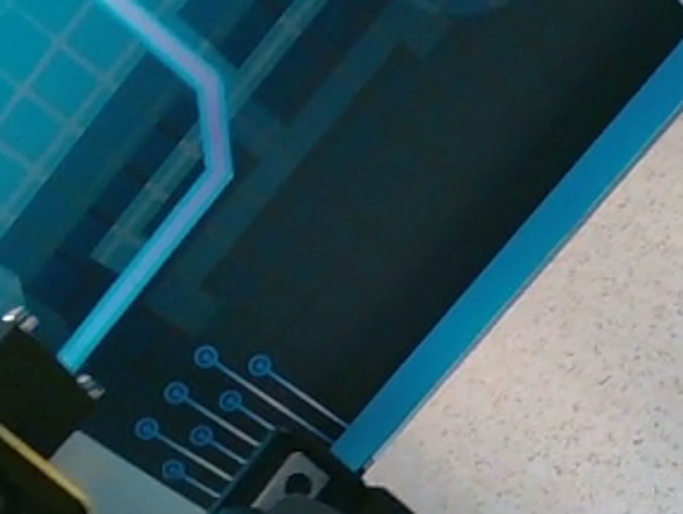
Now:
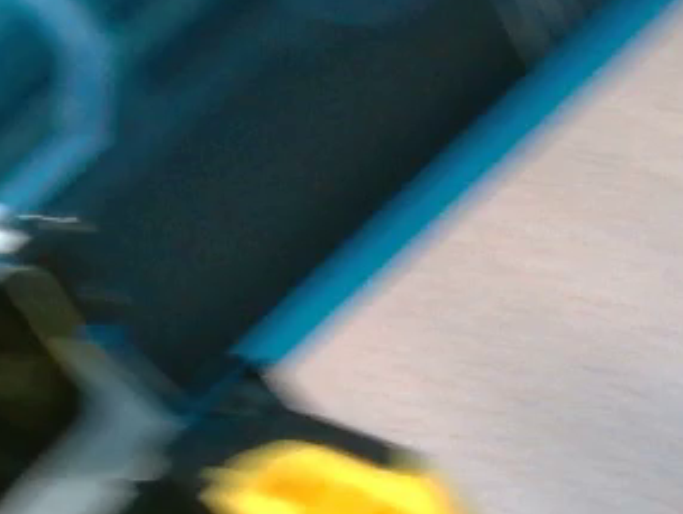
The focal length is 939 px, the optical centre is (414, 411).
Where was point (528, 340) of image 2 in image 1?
out of view
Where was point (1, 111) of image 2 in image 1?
[131, 159]
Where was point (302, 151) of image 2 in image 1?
[436, 152]
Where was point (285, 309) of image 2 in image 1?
[438, 318]
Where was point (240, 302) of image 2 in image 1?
[391, 316]
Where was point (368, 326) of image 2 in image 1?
[523, 327]
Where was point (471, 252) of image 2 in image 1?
[627, 234]
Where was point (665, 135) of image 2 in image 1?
out of view
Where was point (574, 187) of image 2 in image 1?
out of view
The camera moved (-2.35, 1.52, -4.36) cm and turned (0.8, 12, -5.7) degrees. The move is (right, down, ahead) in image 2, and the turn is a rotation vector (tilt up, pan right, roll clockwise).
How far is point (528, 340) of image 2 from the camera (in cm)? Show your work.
In image 1: out of view, so can't triangulate
Estimated depth ≈ 62.1 cm
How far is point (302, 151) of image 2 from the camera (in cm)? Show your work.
In image 1: (436, 152)
Lens distortion: small
Without the rotation = (436, 152) rotated by (-0.8, -12, 5.7) degrees = (263, 156)
Disparity in x = 263 - 302 = -39 px
Pixels from centre = 263 - 414 = -151 px
Depth = (focal length × move right - pixels from centre × move ahead) / disparity = (939 × (-2.35) - (-151) × (-4.36)) / (-39) = (-2206.65 - 658.36) / (-39) = -2865.01 / (-39) = 73.5 cm
